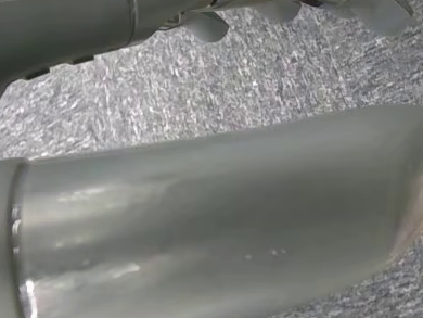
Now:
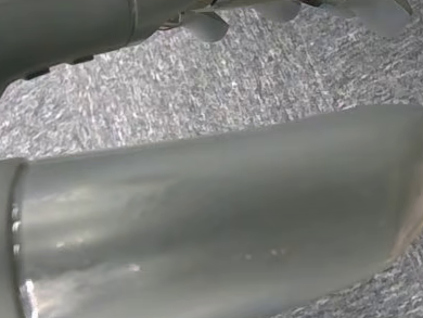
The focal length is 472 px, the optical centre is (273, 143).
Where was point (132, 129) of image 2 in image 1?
[148, 124]
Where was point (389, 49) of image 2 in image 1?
[418, 57]
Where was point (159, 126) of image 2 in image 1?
[176, 122]
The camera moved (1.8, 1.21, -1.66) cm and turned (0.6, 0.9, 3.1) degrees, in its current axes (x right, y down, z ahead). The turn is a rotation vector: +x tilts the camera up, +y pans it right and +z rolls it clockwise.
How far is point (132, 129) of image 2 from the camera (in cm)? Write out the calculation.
Same point in image 1: (148, 124)
Lens distortion: small
Corrected for the turn = (148, 124) rotated by (-0.6, -0.9, -3.1) degrees = (139, 136)
Parallax in x = 139 - 132 = 7 px, too small to triangulate
Estimated depth ≈ 85.9 cm
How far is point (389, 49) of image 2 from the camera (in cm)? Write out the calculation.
Same point in image 1: (418, 57)
Lens distortion: small
Corrected for the turn = (418, 57) rotated by (-0.6, -0.9, -3.1) degrees = (405, 55)
Parallax in x = 405 - 389 = 16 px
Pixels from centre = 405 - 273 = 132 px
Depth = (focal length · move right - pixels from centre · move ahead) / parallax = (472 · 1.8 - 132 · (-1.66)) / 16 = (849.6 - (-219.12)) / 16 = 1068.72 / 16 = 66.8 cm
